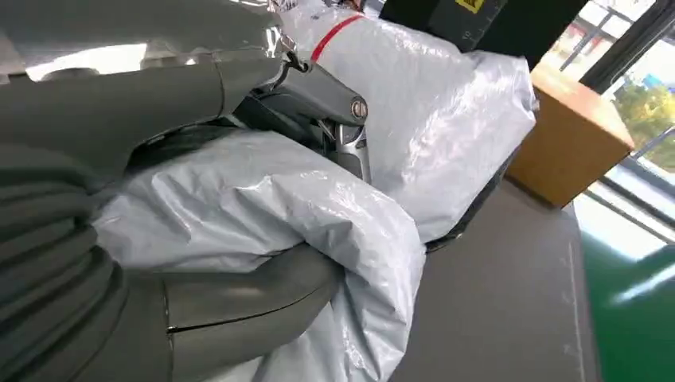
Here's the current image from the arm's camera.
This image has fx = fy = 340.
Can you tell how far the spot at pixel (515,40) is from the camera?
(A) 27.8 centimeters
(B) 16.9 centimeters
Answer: A
